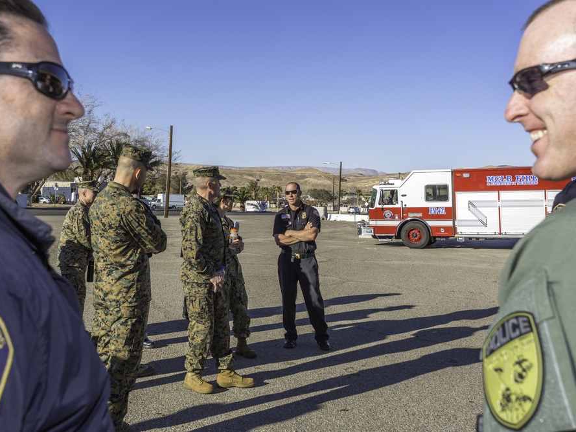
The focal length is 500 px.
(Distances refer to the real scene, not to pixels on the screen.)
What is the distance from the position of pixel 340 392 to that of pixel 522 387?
3991mm

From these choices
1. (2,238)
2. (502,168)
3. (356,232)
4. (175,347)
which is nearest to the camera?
(2,238)

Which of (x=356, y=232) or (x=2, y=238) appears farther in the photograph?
(x=356, y=232)

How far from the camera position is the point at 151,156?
456 cm

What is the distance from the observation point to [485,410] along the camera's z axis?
102 centimetres

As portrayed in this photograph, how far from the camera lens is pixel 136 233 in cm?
385

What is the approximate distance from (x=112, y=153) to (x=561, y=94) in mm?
39664

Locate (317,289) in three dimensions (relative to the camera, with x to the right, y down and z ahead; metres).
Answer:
(0.37, 0.91, 6.17)

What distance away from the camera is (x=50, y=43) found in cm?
119

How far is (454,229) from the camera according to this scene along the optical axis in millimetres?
18614

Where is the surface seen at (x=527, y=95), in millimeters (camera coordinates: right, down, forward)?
(572, -288, 1205)

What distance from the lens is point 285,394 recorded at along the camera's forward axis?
15.0 feet

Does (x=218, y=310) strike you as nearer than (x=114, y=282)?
No

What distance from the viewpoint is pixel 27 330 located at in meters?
0.89

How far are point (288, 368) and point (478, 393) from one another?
1.89m

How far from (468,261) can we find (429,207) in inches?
168

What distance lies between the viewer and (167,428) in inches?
151

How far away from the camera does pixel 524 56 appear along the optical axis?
3.97 feet

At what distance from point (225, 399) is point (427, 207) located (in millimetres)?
15474

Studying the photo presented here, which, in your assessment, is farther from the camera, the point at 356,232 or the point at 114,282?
the point at 356,232

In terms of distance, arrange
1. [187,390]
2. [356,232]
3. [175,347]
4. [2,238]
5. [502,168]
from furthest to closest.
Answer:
[356,232]
[502,168]
[175,347]
[187,390]
[2,238]

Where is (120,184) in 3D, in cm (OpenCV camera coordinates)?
(-136, -25, 400)

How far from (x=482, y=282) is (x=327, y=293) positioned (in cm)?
391
